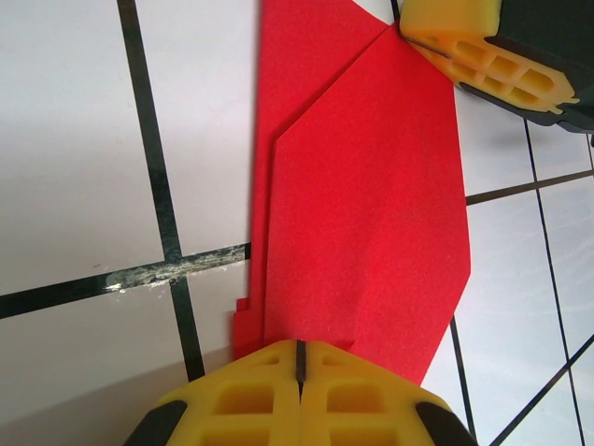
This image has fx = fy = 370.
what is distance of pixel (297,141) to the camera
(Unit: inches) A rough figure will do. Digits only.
4

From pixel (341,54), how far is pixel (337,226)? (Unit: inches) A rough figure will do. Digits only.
2

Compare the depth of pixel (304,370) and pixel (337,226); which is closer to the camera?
pixel (304,370)

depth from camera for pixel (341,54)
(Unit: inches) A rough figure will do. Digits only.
5

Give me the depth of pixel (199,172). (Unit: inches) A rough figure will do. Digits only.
3

